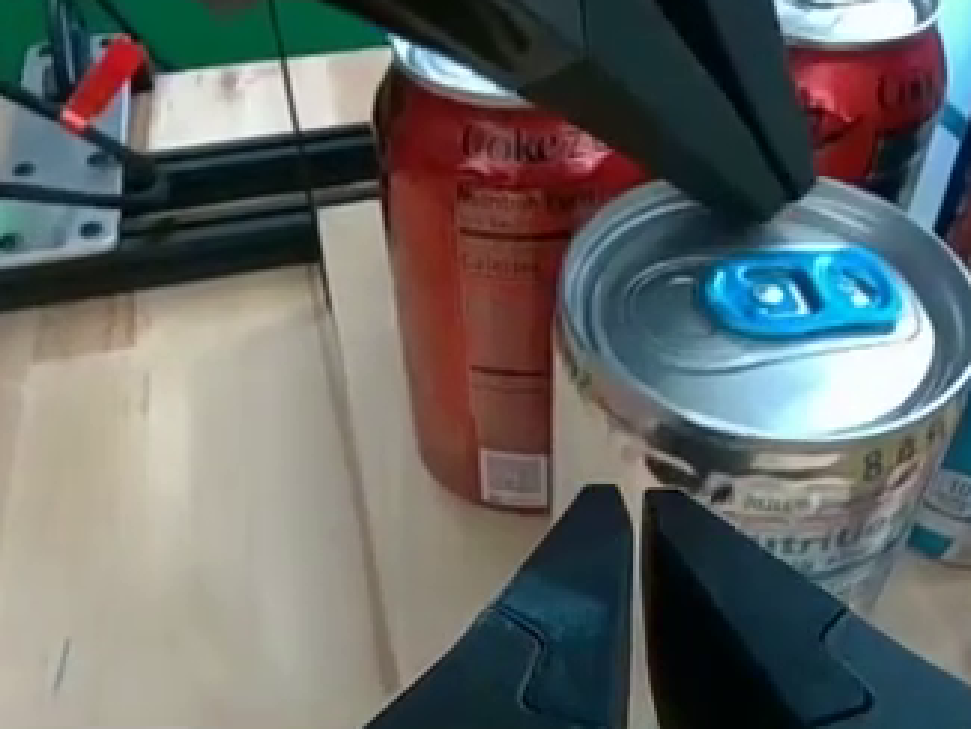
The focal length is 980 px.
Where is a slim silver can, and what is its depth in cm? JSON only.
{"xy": [763, 345], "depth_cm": 11.6}
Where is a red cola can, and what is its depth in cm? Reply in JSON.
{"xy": [855, 7], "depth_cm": 20.7}
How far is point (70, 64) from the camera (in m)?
0.462
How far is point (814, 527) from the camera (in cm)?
11.2
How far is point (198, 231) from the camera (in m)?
0.392
